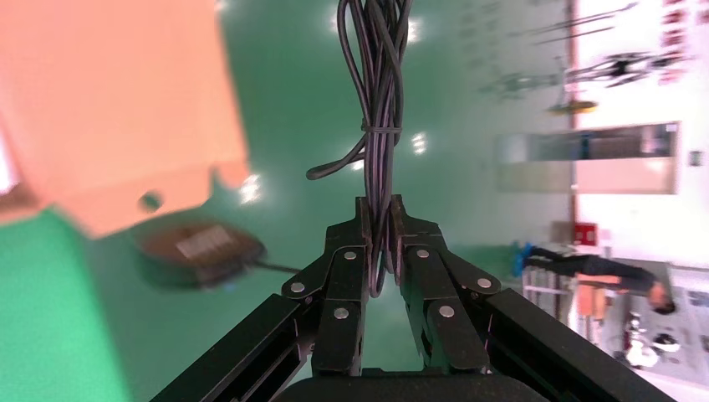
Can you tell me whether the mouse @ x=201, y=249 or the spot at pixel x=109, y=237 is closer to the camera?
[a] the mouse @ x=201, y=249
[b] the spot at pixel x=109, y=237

[b]

